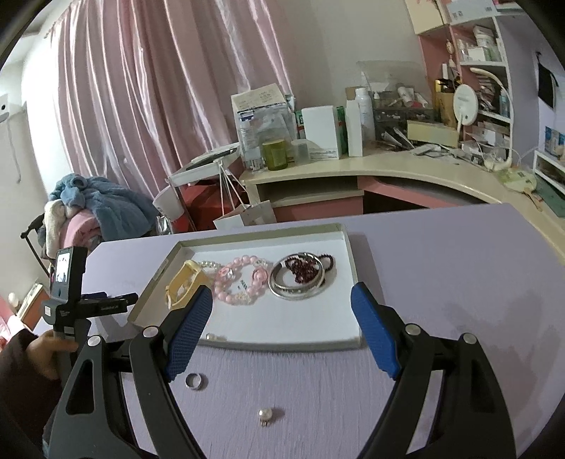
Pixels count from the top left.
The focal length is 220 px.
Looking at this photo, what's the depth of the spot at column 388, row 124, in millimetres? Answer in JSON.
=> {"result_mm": 760}
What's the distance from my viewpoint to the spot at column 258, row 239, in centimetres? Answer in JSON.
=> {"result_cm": 35.4}
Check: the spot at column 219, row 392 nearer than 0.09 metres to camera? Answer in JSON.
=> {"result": false}
